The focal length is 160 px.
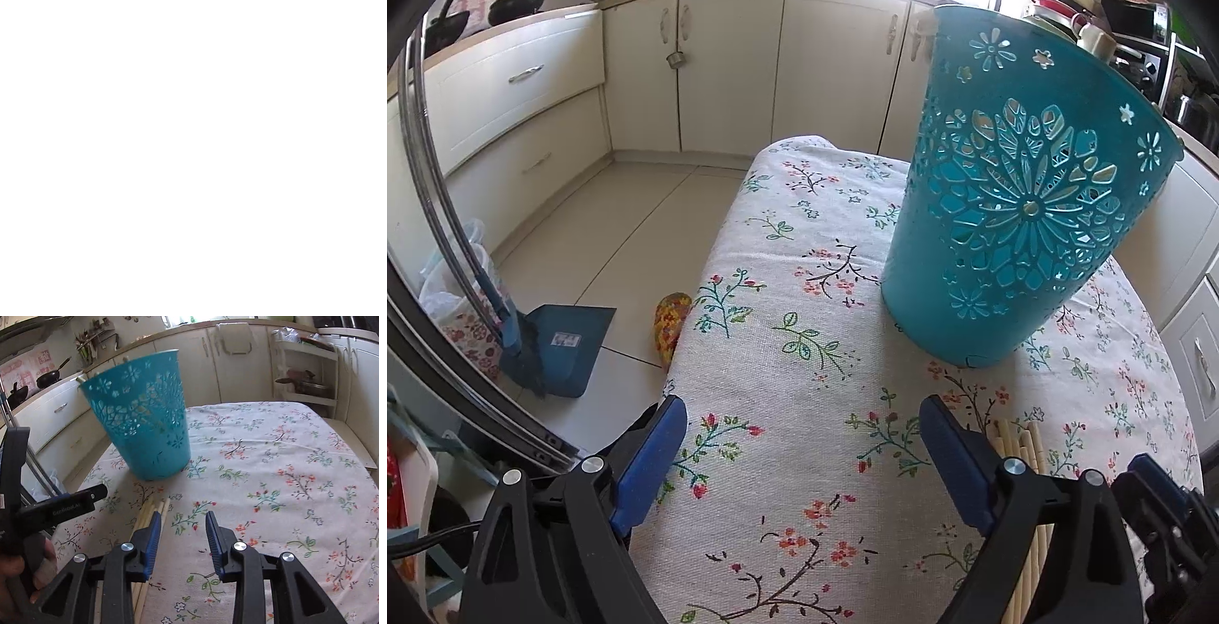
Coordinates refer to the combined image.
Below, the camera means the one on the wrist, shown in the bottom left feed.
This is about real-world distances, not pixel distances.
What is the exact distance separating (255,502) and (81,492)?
177mm

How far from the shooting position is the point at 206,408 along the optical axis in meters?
0.374

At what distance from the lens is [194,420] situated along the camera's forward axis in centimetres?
34.3

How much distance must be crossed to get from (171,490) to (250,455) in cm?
12.1

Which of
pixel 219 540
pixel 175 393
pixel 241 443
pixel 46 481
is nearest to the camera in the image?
pixel 219 540

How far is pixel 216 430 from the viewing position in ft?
0.974

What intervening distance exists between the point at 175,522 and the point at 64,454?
1.267 m

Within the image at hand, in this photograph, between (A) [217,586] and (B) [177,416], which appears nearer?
(A) [217,586]

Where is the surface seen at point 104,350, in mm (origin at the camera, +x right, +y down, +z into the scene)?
(-877, -1295, 1173)

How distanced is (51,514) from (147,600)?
0.111 meters

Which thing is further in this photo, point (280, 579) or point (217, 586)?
point (217, 586)

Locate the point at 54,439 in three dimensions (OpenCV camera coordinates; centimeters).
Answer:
(-99.1, -24.3, 86.1)

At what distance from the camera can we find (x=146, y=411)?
15.4 cm

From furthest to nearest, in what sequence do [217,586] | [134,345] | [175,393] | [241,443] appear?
[134,345] → [241,443] → [175,393] → [217,586]

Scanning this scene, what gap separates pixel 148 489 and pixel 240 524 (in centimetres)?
12.7

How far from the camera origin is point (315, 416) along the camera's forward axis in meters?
0.264

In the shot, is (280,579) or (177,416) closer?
(280,579)

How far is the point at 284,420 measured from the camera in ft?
0.906

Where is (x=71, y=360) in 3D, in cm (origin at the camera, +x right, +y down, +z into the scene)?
(-141.1, -136.4, 121.1)

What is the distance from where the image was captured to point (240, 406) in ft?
1.172

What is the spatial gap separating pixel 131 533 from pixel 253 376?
1064 mm

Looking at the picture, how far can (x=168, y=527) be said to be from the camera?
0.529ft

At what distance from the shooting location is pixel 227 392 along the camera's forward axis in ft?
3.200
